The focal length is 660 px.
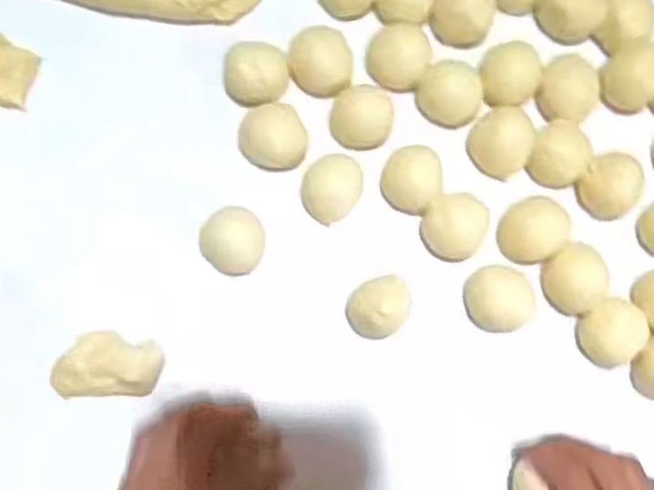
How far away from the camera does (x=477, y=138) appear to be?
482mm

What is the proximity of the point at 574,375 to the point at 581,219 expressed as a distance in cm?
12.6

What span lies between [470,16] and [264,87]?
160 mm

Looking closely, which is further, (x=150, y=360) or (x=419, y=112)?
(x=419, y=112)

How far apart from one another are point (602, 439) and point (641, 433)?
0.091ft

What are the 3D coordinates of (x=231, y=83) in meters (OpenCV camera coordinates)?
(-0.067, -0.114, 0.468)

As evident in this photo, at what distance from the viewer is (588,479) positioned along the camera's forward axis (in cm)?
41.1

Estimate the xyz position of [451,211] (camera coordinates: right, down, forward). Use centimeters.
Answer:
(8.7, -2.3, 46.1)

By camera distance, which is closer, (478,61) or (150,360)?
(150,360)

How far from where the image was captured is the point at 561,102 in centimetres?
47.9

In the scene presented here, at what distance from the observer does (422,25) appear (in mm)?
488

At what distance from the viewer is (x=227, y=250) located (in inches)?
17.95

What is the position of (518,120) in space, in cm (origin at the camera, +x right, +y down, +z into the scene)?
(13.5, -8.8, 46.8)

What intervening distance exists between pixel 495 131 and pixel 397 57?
8.9 cm

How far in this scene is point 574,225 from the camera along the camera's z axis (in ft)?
1.57

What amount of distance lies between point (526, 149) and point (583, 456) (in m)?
0.21

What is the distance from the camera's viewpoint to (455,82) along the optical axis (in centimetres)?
47.5

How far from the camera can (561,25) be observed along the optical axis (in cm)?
49.6

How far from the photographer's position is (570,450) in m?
0.42

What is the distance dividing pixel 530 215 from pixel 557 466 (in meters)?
0.17
